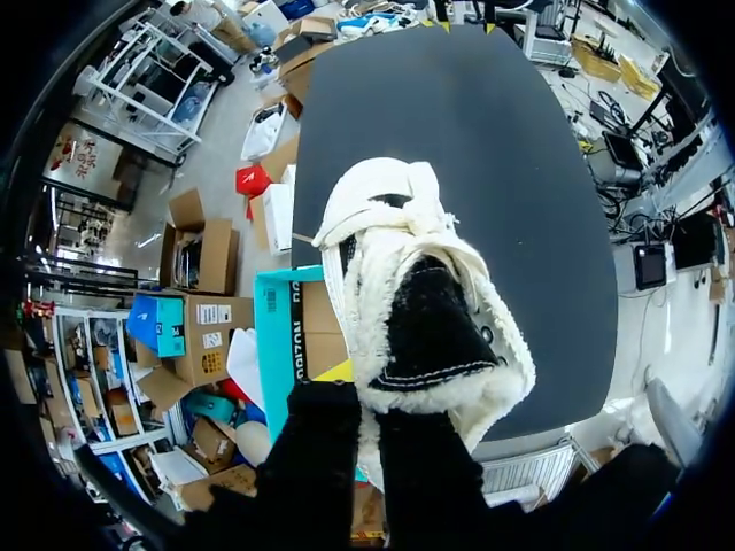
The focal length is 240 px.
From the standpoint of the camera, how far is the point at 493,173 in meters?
0.402

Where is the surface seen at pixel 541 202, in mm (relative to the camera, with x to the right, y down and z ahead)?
(328, -129, 367)

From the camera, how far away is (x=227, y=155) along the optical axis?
5.927 ft

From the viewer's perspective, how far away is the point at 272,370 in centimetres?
36.9

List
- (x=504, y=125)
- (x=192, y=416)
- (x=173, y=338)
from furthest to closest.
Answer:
(x=192, y=416) → (x=173, y=338) → (x=504, y=125)

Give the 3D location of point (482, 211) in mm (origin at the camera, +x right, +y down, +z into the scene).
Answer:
(208, -107, 404)

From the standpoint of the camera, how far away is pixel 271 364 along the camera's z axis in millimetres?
370

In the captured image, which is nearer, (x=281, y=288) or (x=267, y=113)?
(x=281, y=288)

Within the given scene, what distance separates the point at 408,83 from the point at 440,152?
245mm

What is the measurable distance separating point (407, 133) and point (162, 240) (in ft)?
5.618

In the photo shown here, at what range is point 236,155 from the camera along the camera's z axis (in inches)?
69.07

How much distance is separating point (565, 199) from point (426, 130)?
0.328m

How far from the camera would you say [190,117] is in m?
1.904

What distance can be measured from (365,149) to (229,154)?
6.630ft

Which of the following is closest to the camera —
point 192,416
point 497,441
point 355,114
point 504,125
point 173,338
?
point 497,441

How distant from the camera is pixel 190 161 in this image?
2.100 metres

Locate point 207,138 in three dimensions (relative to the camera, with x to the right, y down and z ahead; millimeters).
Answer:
(-1888, -1530, 2040)

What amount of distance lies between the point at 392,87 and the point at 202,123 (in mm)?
3144

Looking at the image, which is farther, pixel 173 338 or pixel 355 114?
pixel 173 338

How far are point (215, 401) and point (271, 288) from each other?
4.187 feet

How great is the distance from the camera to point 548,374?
0.329 metres

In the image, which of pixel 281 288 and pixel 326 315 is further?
pixel 326 315

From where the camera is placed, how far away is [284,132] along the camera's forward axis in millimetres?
1330
